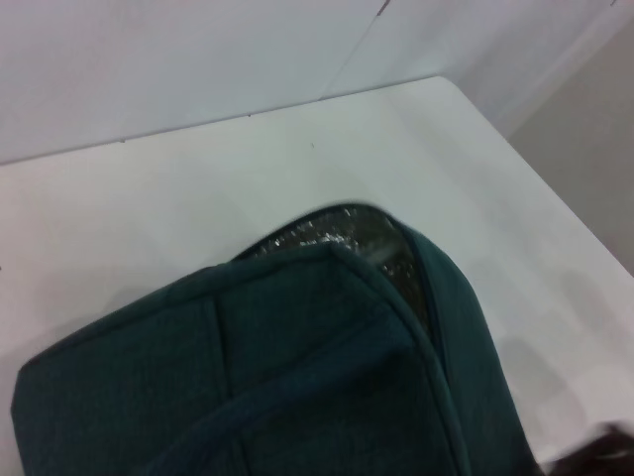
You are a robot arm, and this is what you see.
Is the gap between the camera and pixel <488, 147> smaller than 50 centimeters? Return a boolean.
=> false
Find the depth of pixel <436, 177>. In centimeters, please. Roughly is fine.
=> I'd estimate 66 centimeters.
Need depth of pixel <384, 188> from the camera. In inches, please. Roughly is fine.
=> It's about 23 inches away.
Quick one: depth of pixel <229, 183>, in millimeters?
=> I'd estimate 483 millimeters.
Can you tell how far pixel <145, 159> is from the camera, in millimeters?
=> Somewhere near 451 millimeters.
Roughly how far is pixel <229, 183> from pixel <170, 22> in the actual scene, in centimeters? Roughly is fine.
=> My estimate is 14 centimeters.
